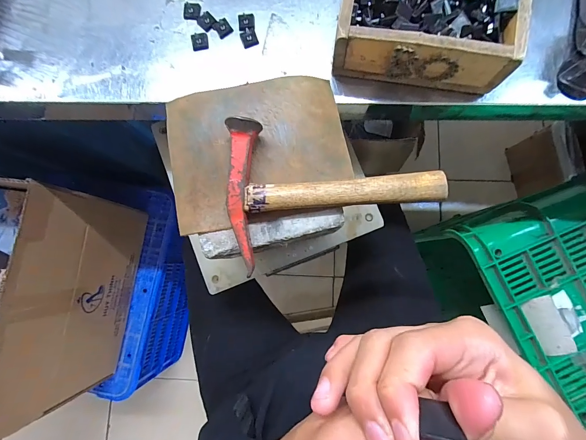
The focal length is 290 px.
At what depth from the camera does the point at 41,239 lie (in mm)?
517

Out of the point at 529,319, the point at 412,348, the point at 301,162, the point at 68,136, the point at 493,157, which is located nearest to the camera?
the point at 412,348

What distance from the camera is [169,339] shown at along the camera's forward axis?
0.965 meters

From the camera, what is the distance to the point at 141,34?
366 millimetres

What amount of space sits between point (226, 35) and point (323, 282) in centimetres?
87.9

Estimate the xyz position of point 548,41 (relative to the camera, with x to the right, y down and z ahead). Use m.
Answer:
(0.301, -0.210, 0.346)

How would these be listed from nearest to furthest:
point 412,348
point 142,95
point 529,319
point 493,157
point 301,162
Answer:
point 412,348, point 301,162, point 142,95, point 529,319, point 493,157

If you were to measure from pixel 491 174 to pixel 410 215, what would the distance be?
382mm

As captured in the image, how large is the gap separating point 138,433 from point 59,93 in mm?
1262

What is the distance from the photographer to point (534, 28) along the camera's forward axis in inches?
13.83

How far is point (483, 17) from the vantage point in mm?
290

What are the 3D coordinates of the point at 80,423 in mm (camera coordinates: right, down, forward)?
(-912, 874, 1265)

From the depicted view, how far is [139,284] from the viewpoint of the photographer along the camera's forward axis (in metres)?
0.824

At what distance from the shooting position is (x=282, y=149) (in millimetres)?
305

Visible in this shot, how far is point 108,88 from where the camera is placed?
1.178ft

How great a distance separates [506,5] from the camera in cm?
28.8

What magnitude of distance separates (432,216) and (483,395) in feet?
3.636

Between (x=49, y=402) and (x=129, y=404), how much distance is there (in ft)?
2.074

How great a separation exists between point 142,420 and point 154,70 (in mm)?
1297

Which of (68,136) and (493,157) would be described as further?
(493,157)

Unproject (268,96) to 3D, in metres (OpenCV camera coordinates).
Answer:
(-0.026, -0.131, 0.313)

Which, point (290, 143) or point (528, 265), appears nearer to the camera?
point (290, 143)

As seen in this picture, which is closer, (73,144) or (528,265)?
(528,265)
